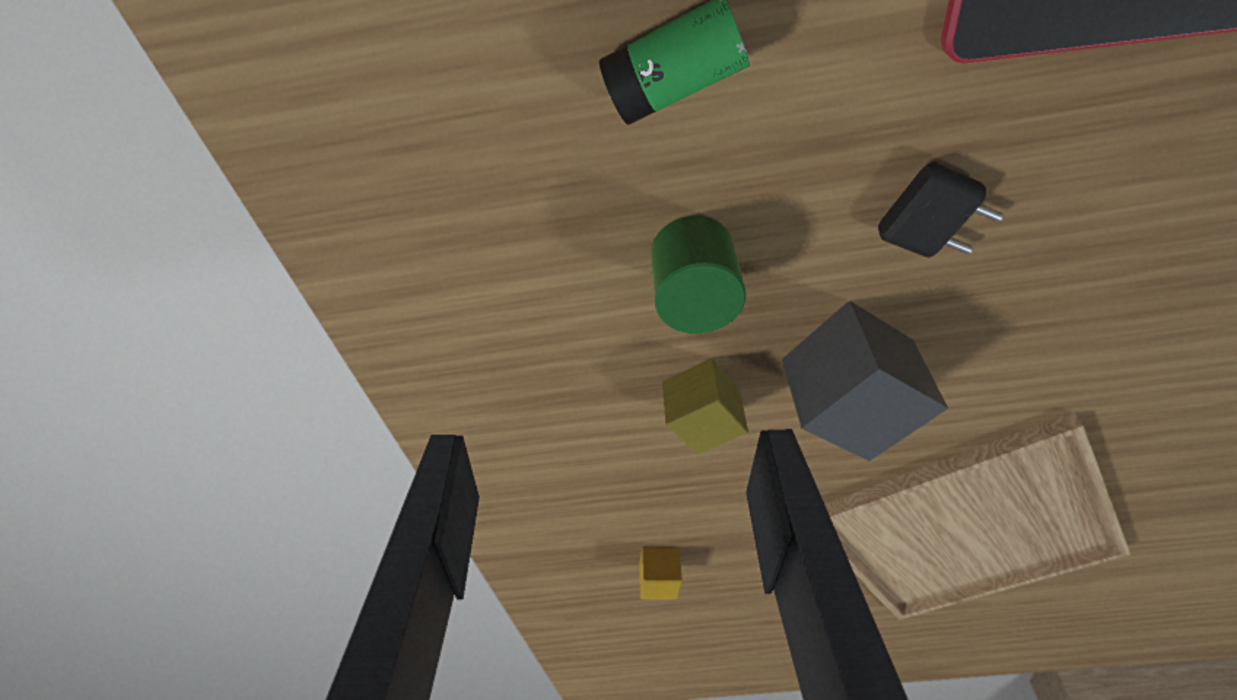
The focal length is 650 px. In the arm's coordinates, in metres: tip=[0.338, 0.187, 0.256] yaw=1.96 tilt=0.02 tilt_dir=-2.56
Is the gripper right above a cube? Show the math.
Cube: at (703, 407)
Spot straight below the gripper: (608, 93)
Offset right in the picture: about 0.049 m
Offset up in the picture: about -0.160 m
Picture right, in the arm's axes = (cos(yaw), sin(yaw)) = (cos(1.96), sin(1.96)) = (-0.379, 0.925)
Picture up, in the arm's axes = (-sin(yaw), cos(yaw)) = (-0.925, -0.379)
Move = offset right * picture right + offset up * picture up = 0.049 * (-0.379, 0.925) + (-0.160) * (-0.925, -0.379) = (0.129, 0.106) m
New position = tip + move = (0.338, 0.187) + (0.129, 0.106) = (0.467, 0.293) m
Length of the move = sqrt(0.129^2 + 0.106^2) = 0.167 m
Lined up (within 0.02 m)? 0.167 >= 0.02, so no
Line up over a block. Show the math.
Block: at (861, 384)
Spot straight below the gripper: (608, 93)
Offset right in the picture: about 0.118 m
Offset up in the picture: about -0.125 m
Picture right, in the arm's axes = (cos(yaw), sin(yaw)) = (cos(1.96), sin(1.96)) = (-0.379, 0.925)
Picture up, in the arm's axes = (-sin(yaw), cos(yaw)) = (-0.925, -0.379)
Move = offset right * picture right + offset up * picture up = 0.118 * (-0.379, 0.925) + (-0.125) * (-0.925, -0.379) = (0.071, 0.157) m
New position = tip + move = (0.338, 0.187) + (0.071, 0.157) = (0.409, 0.344) m
Length of the move = sqrt(0.071^2 + 0.157^2) = 0.172 m
Lined up before the move (within 0.02 m)? 0.172 >= 0.02, so no
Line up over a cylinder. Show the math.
Cylinder: at (696, 276)
Spot straight below the gripper: (608, 93)
Offset right in the picture: about 0.037 m
Offset up in the picture: about -0.069 m
Picture right, in the arm's axes = (cos(yaw), sin(yaw)) = (cos(1.96), sin(1.96)) = (-0.379, 0.925)
Picture up, in the arm's axes = (-sin(yaw), cos(yaw)) = (-0.925, -0.379)
Move = offset right * picture right + offset up * picture up = 0.037 * (-0.379, 0.925) + (-0.069) * (-0.925, -0.379) = (0.050, 0.060) m
New position = tip + move = (0.338, 0.187) + (0.050, 0.060) = (0.388, 0.247) m
Length of the move = sqrt(0.050^2 + 0.060^2) = 0.078 m
Lined up before the move (within 0.02 m)? 0.078 >= 0.02, so no
